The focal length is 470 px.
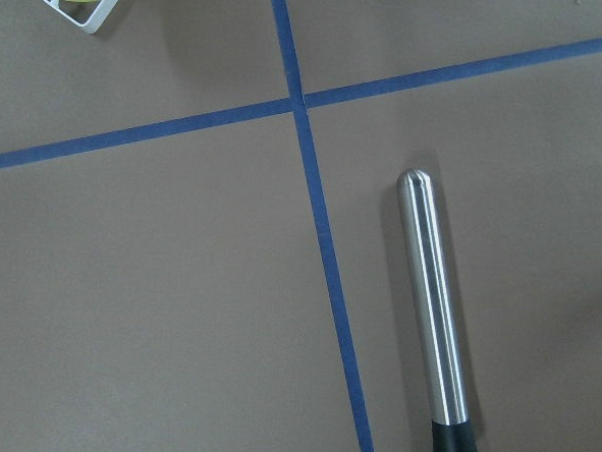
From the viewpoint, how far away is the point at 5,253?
0.329 m

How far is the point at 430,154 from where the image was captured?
0.332 m

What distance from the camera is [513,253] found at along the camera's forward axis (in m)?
0.337

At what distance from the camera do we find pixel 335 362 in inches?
13.32

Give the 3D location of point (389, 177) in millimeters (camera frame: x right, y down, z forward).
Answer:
(62, -34, 332)

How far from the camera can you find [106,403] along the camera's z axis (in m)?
0.336

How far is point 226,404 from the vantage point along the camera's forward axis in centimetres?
33.8

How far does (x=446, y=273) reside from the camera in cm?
32.3

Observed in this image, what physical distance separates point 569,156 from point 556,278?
0.288 ft

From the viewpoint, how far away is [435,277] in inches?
12.55

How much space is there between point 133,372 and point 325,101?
0.233 meters

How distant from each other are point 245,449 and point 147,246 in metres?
0.161

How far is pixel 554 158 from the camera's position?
334mm

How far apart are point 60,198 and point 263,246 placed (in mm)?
143

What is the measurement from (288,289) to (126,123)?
0.160 metres

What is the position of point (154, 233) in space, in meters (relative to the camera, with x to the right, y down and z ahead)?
(-0.102, 0.005, 0.331)

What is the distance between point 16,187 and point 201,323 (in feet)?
0.516

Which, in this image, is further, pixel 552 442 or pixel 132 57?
pixel 552 442

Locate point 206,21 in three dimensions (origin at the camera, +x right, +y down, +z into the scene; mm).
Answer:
(-65, -140, 324)
